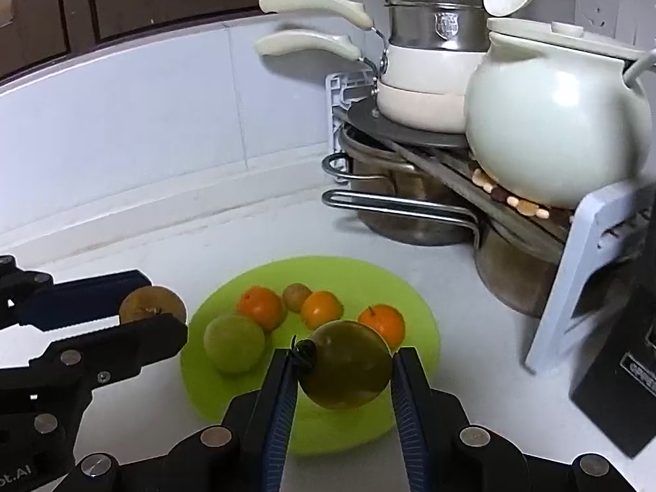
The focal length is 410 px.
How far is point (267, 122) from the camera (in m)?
0.53
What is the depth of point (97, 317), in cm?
14.8
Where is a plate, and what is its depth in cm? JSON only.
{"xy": [358, 283], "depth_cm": 40.2}
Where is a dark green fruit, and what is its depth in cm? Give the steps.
Pixel: (343, 363)
Edges: (300, 385), (386, 343)
Size in pixels = √((386 - 300)² + (385 - 343)²) = 96 px
True size ≈ 2.8 cm
Depth = focal length × true size / size in pixels = 410 × 2.8 / 96 = 12.0 cm
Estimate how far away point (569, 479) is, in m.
0.06
